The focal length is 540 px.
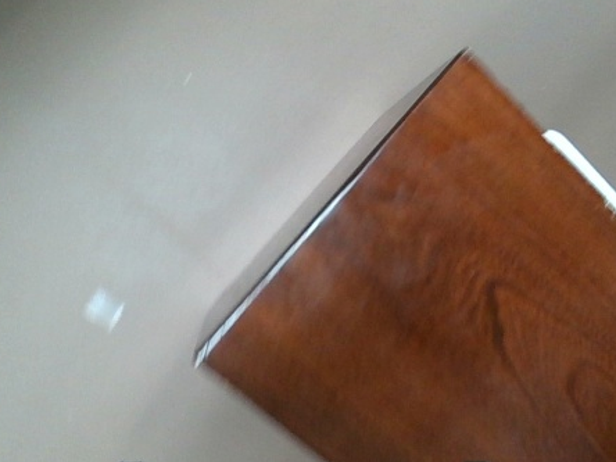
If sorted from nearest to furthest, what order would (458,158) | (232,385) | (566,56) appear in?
1. (232,385)
2. (458,158)
3. (566,56)

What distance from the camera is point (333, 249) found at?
0.332 m

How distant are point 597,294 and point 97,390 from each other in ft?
1.446

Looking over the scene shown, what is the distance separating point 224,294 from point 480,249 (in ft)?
0.881

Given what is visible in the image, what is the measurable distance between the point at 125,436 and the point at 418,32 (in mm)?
496

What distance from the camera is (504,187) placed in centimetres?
34.8

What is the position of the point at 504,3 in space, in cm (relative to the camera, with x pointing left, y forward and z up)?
(-20.7, 57.2, 23.9)

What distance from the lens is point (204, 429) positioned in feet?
1.713

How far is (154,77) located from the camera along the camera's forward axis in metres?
0.526

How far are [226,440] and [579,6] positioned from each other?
590 millimetres

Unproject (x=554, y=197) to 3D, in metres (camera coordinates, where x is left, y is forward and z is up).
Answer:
(-0.165, 0.353, 0.022)

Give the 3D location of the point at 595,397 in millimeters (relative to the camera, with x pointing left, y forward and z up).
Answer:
(-200, 354, -116)

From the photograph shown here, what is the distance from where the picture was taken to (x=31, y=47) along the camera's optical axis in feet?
1.679

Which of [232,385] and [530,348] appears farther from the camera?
[530,348]

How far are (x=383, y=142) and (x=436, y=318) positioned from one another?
118mm

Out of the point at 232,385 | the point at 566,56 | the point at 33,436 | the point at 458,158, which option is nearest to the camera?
the point at 232,385

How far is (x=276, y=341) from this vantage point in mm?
326

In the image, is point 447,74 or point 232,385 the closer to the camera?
point 232,385

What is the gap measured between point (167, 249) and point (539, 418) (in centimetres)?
35.7

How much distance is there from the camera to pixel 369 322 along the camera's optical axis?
1.094 ft

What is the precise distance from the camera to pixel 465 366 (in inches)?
13.42

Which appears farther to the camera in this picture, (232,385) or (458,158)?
(458,158)

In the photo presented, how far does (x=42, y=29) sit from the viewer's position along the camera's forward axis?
0.514 metres
